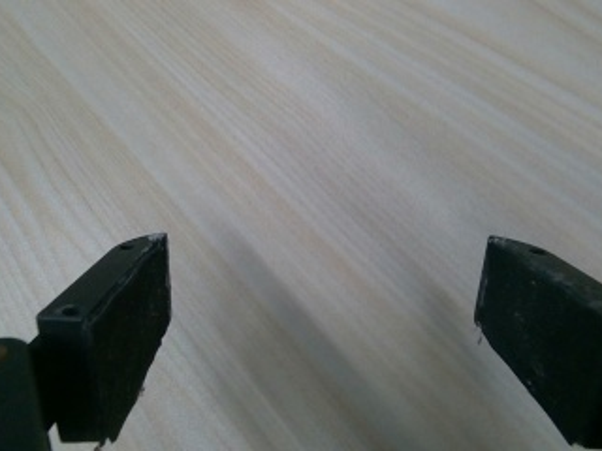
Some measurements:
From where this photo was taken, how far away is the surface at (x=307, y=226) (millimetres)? Somewhere near 136 millimetres.
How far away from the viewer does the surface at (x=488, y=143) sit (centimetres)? Maybe 14.0 centimetres.
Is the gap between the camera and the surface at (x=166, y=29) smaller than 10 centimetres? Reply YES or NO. NO
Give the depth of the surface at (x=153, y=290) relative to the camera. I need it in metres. Approximately 0.085 metres.
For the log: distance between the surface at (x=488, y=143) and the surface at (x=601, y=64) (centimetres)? 5.0 centimetres or so.
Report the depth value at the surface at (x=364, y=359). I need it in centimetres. About 12.3 centimetres.
